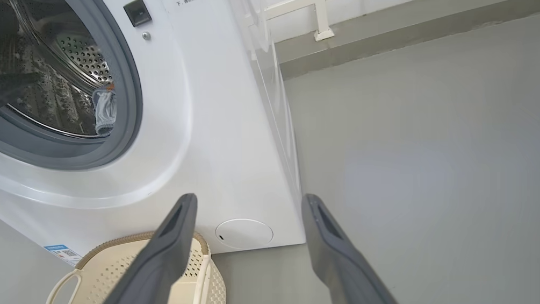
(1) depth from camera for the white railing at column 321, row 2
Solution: I'd estimate 39.0 inches.
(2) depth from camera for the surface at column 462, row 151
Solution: I'd estimate 22.7 inches.
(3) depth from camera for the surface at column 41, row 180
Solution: I'd estimate 16.1 inches.
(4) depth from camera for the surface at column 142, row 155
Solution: I'd estimate 14.8 inches.
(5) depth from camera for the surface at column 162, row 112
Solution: I'd estimate 13.0 inches.
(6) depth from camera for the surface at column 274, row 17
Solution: I'd estimate 40.5 inches.
